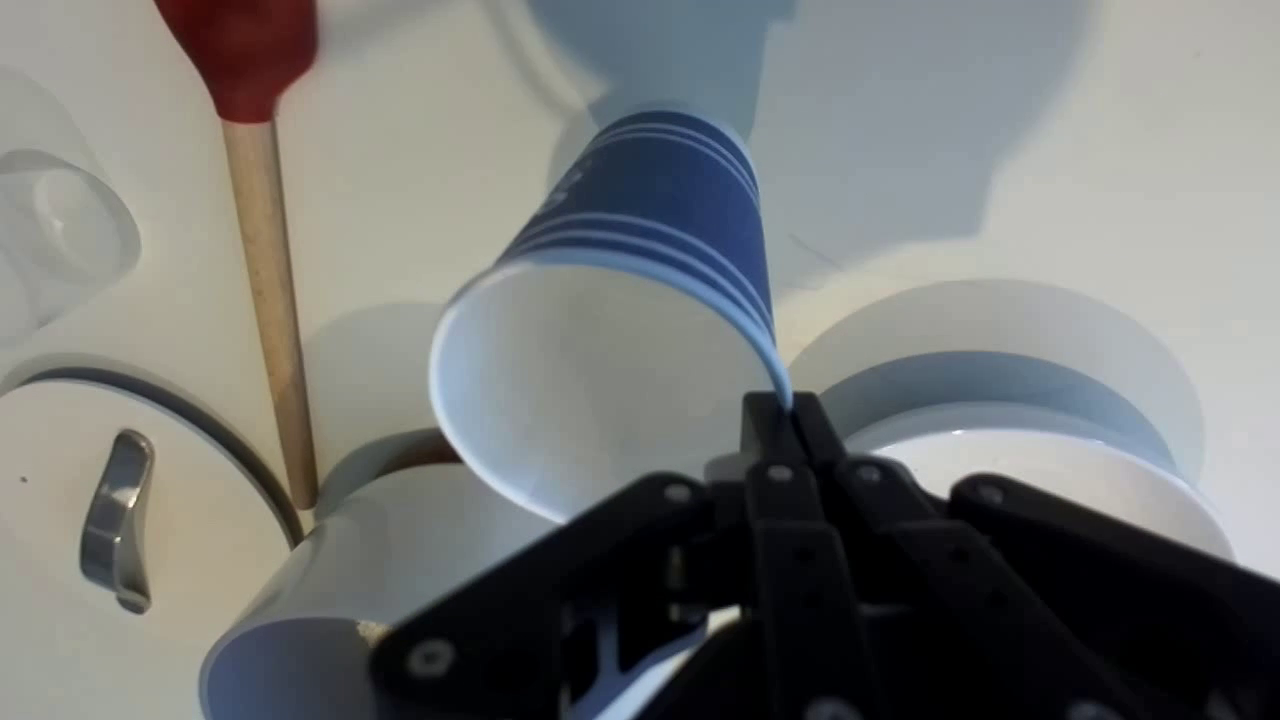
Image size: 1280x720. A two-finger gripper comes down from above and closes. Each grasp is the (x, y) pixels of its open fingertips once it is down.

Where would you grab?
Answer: [[78, 490], [172, 536]]

